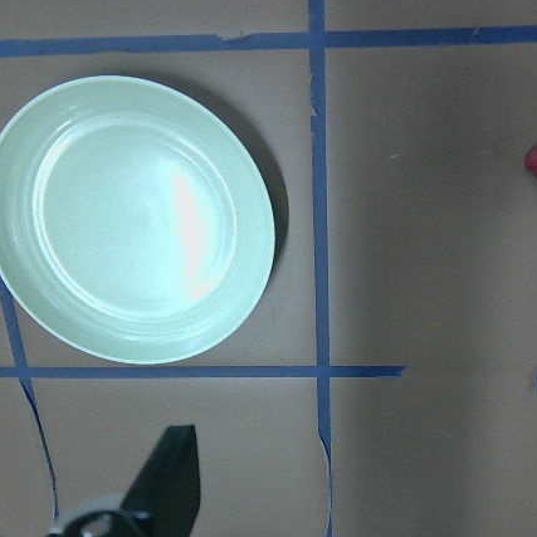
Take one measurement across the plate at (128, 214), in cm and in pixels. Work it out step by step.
Real size ≈ 19.9 cm
Opposite edges: (128, 77), (128, 362)
Size in the image = 362 - 77 = 285 px
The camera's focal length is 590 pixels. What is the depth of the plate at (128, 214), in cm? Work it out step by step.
Depth = focal length × real size / size in the image = 590 × 19.9 / 285 = 41.2 cm
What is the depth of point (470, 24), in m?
0.37
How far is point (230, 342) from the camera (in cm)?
45.2
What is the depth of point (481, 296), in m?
0.43
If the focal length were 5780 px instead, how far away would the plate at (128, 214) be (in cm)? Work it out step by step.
Depth = focal length × real size / size in the image = 5780 × 19.9 / 285 = 403.6 cm
